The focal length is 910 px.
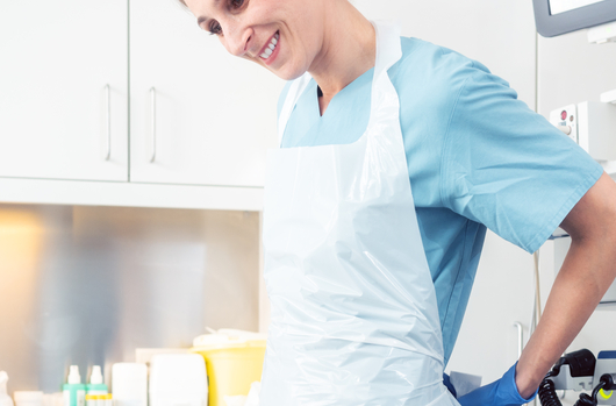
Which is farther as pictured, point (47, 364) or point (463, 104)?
point (47, 364)

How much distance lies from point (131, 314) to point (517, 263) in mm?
988

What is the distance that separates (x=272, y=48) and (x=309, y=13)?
0.07 m

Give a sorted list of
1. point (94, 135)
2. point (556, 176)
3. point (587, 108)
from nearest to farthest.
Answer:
1. point (556, 176)
2. point (587, 108)
3. point (94, 135)

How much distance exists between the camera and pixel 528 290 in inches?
83.7

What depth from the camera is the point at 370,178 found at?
1.14m

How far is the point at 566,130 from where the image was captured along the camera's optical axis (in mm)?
1448

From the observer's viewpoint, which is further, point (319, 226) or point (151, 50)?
point (151, 50)

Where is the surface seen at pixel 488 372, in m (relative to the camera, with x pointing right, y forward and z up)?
(0.40, 2.07, -0.38)

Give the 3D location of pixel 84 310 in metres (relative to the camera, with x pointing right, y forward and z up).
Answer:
(-0.59, 2.34, -0.28)

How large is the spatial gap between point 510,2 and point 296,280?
50.6 inches

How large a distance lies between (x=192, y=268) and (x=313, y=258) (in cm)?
134

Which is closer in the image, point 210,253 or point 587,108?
point 587,108

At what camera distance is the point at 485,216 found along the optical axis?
1105mm

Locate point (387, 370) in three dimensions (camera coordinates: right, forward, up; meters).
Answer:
(0.09, 1.09, -0.20)

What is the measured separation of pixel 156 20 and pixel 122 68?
14cm

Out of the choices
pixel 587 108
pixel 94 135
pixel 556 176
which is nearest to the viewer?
pixel 556 176

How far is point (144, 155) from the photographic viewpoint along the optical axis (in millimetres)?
2149

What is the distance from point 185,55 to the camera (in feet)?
7.22

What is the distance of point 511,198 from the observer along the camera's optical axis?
1.09 m

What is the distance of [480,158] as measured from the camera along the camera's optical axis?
3.62ft

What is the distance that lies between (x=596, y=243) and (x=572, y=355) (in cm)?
19

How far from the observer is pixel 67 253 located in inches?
92.5
